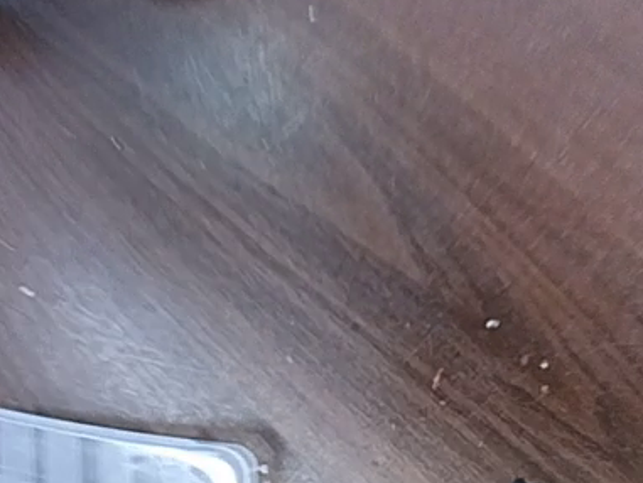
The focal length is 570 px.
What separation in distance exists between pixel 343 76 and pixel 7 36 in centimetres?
17.9

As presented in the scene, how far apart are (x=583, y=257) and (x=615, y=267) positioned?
1.2 cm

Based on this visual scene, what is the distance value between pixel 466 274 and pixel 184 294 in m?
0.098

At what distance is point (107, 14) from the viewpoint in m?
0.233

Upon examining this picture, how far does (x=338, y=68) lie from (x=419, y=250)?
0.239 feet

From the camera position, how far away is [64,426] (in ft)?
0.670

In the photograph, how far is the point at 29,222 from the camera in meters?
0.224

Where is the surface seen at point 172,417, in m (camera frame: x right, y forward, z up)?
(-0.053, 0.195, -0.064)

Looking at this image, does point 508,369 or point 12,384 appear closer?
point 508,369

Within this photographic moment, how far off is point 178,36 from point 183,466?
16.9 centimetres

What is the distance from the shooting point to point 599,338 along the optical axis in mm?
168

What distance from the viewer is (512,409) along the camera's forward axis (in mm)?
171

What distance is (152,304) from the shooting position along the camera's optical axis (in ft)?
0.670

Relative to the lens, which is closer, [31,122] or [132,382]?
[132,382]

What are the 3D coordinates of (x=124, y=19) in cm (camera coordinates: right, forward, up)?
(-8.7, 23.0, 9.8)

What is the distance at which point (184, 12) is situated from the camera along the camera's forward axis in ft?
0.730

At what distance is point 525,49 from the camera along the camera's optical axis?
7.40 inches

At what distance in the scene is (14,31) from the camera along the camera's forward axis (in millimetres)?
247

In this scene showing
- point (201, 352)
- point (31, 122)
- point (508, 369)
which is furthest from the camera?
point (31, 122)

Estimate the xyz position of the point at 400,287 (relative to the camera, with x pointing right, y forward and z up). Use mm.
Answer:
(26, 185, -15)

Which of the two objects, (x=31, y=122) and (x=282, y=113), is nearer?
(x=282, y=113)

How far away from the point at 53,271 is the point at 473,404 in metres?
0.169

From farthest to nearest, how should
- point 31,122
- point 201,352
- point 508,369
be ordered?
point 31,122 > point 201,352 > point 508,369
